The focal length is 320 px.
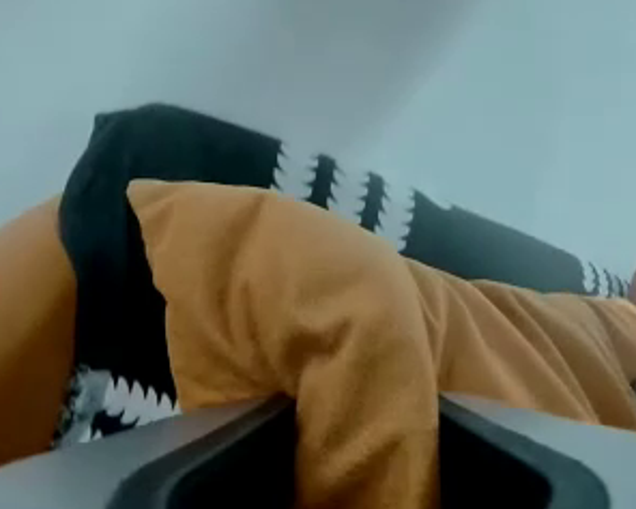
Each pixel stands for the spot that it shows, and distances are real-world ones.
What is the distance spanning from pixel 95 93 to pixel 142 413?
0.359m

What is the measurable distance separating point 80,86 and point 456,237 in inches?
20.15

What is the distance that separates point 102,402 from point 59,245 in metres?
0.160

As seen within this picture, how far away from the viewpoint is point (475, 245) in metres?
0.429

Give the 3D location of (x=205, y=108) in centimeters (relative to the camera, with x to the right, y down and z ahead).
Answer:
(-13.4, -16.8, 35.1)

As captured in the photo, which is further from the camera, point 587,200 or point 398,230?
point 587,200

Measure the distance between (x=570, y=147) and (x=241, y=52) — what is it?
52.5cm

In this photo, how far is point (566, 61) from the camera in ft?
1.200

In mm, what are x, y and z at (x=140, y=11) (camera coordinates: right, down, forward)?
(-204, -265, 289)

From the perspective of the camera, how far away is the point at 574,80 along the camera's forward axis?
15.00 inches

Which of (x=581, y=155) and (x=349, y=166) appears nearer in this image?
(x=349, y=166)

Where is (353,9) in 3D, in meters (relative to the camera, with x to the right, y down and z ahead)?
(0.035, -0.284, 0.318)

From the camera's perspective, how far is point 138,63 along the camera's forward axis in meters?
0.316

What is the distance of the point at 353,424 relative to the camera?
9.4cm

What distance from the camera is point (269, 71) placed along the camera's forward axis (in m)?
0.342

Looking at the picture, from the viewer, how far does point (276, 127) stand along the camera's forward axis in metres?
0.373

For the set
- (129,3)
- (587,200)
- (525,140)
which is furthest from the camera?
(587,200)

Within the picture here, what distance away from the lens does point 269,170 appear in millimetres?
341

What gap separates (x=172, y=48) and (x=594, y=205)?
2.418 feet

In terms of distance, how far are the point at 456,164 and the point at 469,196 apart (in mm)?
59

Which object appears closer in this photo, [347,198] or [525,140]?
[347,198]

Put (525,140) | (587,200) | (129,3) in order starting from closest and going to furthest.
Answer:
(129,3), (525,140), (587,200)

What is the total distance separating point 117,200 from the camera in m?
0.292
